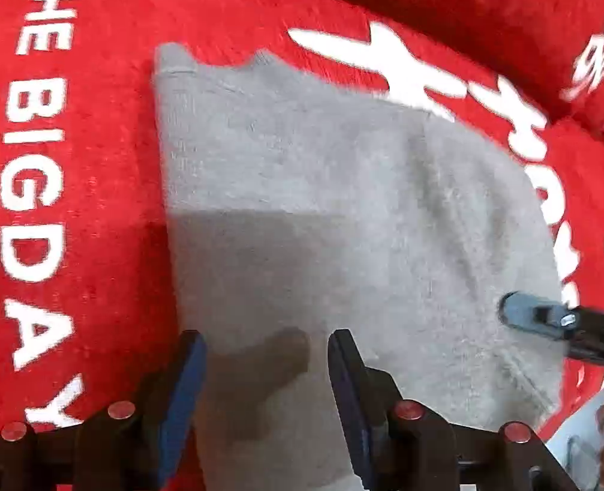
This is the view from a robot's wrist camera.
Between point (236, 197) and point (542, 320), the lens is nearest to point (236, 197).
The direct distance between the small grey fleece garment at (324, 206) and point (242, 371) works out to 86 mm.
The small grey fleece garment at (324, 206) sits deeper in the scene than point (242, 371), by 33 mm.
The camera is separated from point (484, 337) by 194 mm.
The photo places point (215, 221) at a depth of 162 mm.
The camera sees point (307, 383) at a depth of 152 mm.
